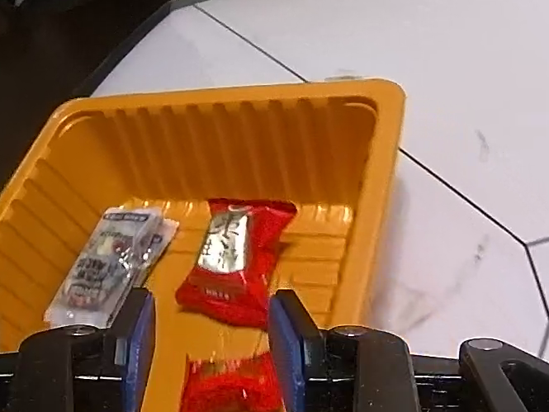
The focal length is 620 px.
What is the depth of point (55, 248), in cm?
35.5
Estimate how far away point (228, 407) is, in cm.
26.4
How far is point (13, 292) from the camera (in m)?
0.324
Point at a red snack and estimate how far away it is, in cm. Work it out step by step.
Position in the image: (228, 279)
Edge pixels: (218, 319), (248, 201)
Apparent size = √((248 - 218)² + (319 - 201)²) = 122 px
Actual size ≈ 6.2 cm
Distance from the camera = focal length · actual size / apparent size = 620 · 6.2 / 122 = 31.5 cm
